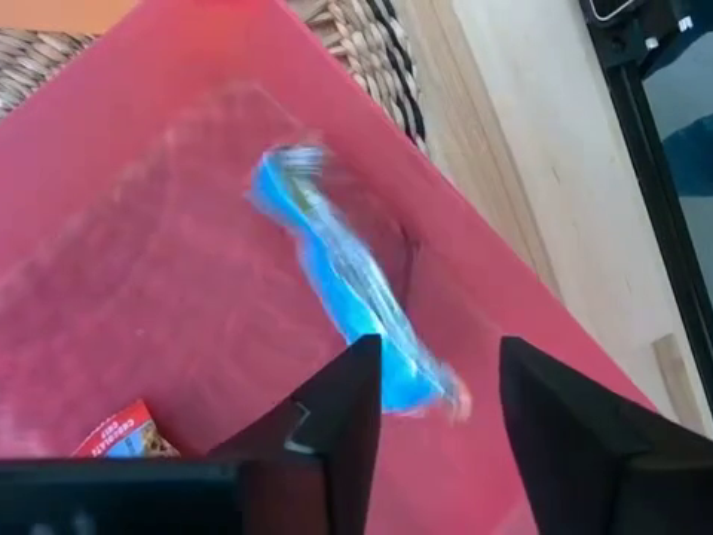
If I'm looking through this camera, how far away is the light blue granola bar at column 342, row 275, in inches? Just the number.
6.9

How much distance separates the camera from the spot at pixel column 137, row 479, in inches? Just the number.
1.4

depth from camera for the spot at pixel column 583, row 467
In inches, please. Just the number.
2.6

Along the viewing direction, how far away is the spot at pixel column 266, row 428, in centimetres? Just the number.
6.6

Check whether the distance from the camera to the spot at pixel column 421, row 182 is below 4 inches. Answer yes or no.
No

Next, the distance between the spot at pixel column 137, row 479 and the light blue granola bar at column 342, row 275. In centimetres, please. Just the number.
14.1

